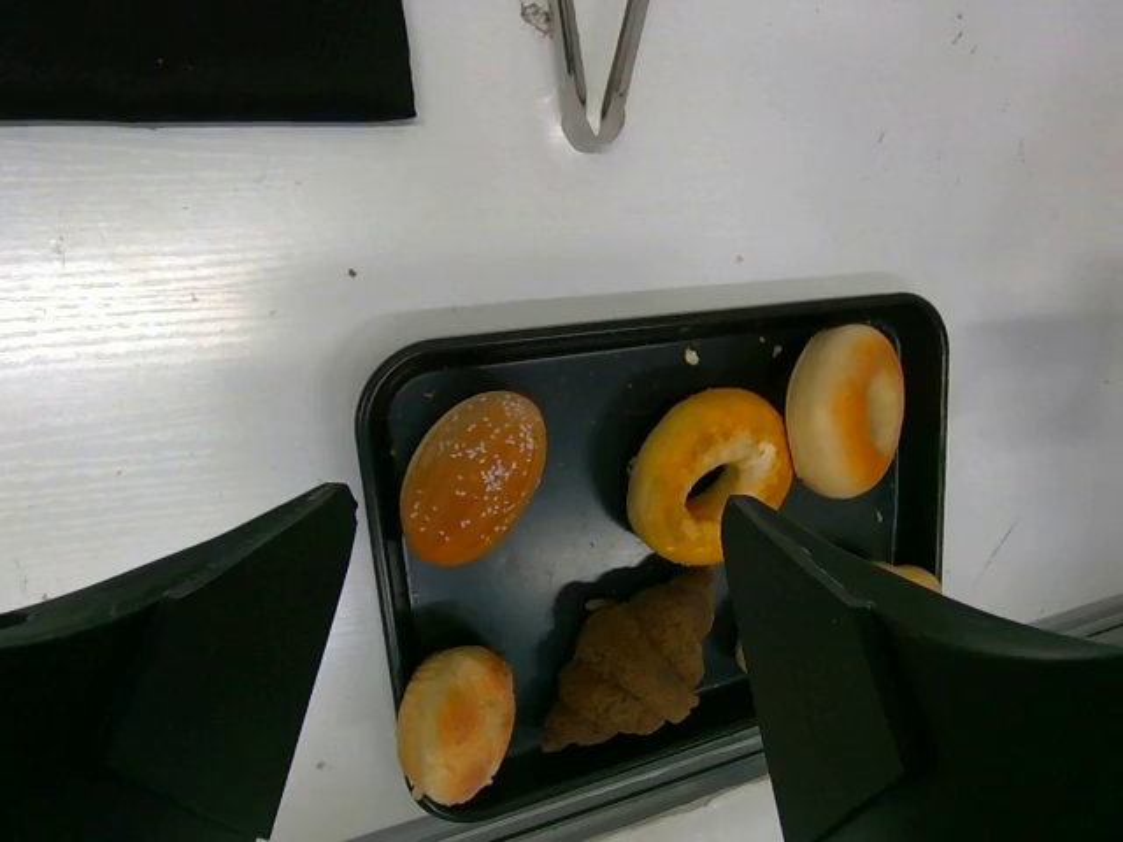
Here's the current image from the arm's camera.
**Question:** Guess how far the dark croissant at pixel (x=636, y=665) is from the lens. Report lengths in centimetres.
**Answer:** 32.9 cm.

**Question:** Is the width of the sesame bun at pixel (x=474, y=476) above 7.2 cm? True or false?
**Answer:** False.

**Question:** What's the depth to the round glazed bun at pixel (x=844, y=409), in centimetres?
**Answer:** 33.8 cm.

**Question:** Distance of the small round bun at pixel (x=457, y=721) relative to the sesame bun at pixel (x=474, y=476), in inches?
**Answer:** 4.2 in.

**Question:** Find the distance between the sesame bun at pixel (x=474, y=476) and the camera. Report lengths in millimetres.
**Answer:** 285 mm.

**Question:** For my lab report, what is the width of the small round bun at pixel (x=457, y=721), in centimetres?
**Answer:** 5.3 cm.

